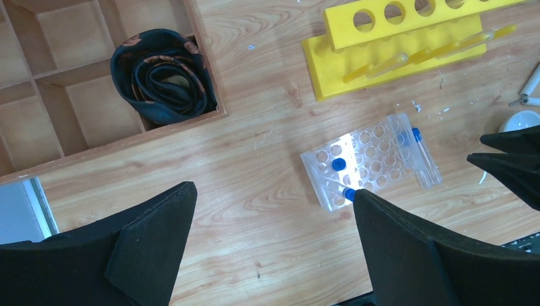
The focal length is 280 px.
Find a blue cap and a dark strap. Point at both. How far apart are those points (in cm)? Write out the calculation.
Blue cap: at (338, 162), depth ≈ 27.1 cm
Dark strap: at (160, 73), depth ≈ 28.1 cm
Offset in the image plane ≈ 20.2 cm
Depth offset = 28.1 − 27.1 = 1.0 cm
Total distance = √(offset in the image plane² + depth offset²) = √(20.2² + 1.0²) = 20.2 cm
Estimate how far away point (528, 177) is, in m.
0.257
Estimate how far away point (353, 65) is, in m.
0.337
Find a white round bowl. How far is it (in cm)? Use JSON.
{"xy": [525, 119], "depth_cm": 36.2}
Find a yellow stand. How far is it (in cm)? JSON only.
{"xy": [432, 34], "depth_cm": 34.5}
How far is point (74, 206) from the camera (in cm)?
32.8
